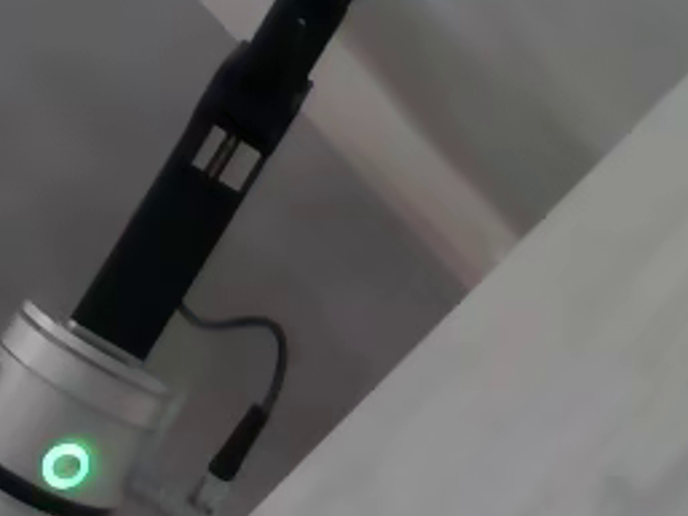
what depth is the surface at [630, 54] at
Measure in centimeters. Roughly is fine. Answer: Looks like 106cm.
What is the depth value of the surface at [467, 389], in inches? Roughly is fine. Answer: About 29in from the camera.
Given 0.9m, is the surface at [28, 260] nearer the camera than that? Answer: nope
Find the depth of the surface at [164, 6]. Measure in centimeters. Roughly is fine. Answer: Estimated at 158cm.
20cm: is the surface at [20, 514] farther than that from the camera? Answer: yep
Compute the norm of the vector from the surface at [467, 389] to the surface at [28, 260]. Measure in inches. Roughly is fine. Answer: Approximately 41in.
